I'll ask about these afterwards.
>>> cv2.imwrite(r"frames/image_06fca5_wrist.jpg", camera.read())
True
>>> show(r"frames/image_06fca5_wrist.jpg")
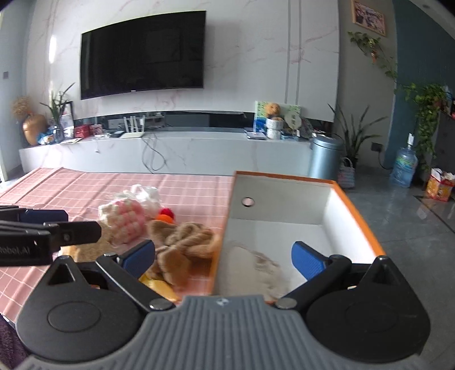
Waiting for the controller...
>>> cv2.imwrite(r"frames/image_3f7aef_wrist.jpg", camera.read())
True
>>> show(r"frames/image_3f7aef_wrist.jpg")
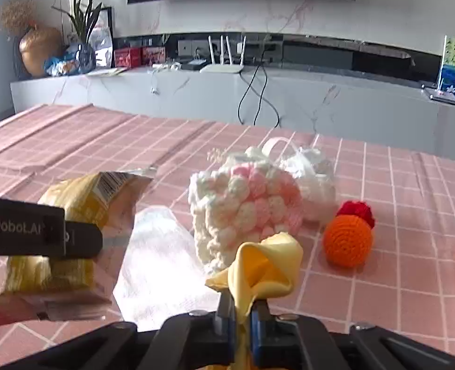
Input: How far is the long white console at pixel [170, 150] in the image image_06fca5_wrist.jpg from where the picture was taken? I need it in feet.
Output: roughly 5.4 ft
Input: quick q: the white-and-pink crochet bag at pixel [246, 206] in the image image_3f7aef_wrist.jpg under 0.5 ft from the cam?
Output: no
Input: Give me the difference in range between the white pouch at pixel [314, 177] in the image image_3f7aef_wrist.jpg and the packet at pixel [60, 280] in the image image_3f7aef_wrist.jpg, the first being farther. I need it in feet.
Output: roughly 0.5 ft
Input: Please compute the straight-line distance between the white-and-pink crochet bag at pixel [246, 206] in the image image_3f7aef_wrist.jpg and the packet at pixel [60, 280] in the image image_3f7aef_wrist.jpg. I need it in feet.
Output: roughly 0.5 ft
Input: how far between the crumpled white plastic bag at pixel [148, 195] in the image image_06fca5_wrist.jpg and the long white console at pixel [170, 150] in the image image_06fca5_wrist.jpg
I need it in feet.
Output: roughly 4.1 ft
